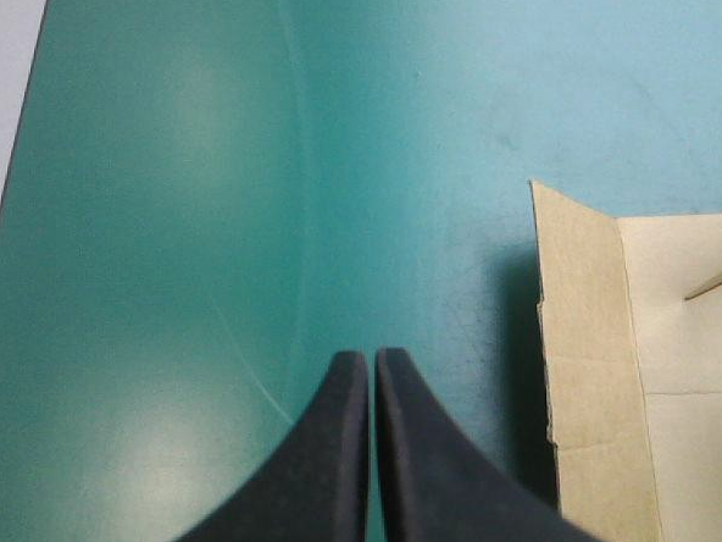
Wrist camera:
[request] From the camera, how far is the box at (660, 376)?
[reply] 13.1 in
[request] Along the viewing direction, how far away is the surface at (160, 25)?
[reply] 16.4 in
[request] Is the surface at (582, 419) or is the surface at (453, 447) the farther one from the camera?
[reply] The surface at (582, 419)
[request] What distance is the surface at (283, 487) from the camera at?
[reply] 2.9 in
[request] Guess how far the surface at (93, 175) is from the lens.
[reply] 15.5 in
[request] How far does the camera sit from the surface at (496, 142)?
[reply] 14.7 in
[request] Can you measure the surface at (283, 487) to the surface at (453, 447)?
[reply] 0.9 in
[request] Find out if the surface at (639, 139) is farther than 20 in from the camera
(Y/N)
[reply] N
